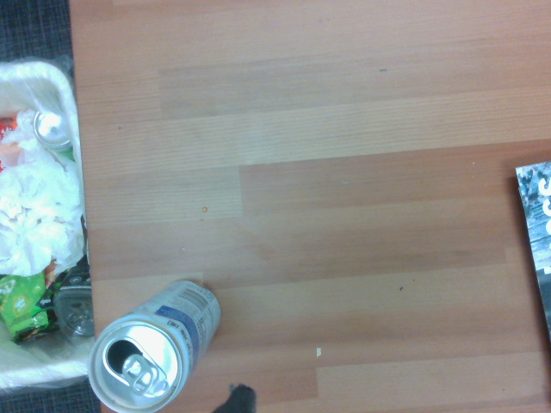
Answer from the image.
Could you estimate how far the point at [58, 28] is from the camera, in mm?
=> 1222 millimeters
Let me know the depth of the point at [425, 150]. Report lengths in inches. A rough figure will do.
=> 17 inches
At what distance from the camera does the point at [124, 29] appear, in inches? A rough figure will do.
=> 17 inches
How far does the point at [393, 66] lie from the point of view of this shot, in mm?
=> 440 millimeters
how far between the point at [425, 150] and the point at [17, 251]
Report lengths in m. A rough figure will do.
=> 0.44 meters
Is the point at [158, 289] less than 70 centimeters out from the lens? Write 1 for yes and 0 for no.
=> 1
